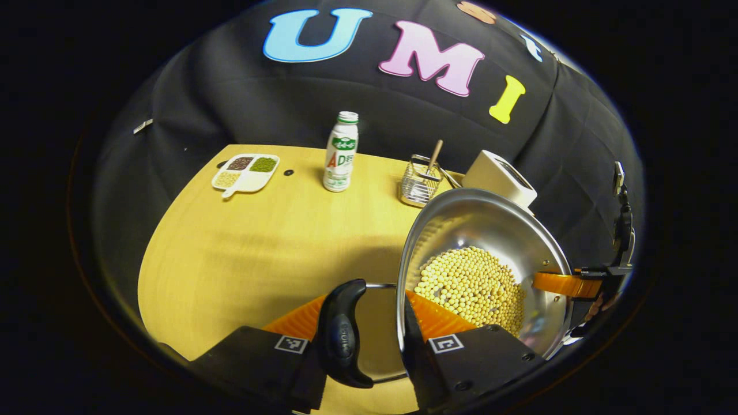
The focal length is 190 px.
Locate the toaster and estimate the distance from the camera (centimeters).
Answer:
(497, 176), 40.6 centimeters

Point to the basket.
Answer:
(420,183)

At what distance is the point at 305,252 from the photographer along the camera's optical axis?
0.294 m

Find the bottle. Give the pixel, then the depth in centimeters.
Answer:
[339, 153], 34.8 centimeters

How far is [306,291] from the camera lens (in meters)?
0.242

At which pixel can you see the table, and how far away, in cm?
(242, 241), 27.0 cm

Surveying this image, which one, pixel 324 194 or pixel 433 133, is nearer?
pixel 324 194

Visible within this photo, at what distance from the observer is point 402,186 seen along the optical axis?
467 mm

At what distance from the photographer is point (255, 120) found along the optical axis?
1.497ft

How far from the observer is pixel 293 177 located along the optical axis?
43.4 centimetres

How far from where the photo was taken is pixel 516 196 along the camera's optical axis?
349 millimetres

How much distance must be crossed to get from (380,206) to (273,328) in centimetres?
37.6

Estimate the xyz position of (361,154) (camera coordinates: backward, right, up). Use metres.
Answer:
(-0.606, -0.023, 0.221)

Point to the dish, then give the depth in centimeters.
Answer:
[245,173], 37.3 centimeters

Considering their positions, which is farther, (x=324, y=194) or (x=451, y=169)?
(x=451, y=169)

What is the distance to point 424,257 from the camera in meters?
0.192

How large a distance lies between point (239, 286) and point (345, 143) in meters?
0.345

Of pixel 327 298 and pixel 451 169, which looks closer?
pixel 327 298

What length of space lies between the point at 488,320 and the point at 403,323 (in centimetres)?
15.7

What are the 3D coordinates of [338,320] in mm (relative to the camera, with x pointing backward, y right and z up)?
(-83, -16, -68)

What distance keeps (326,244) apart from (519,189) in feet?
1.515

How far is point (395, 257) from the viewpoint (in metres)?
0.329
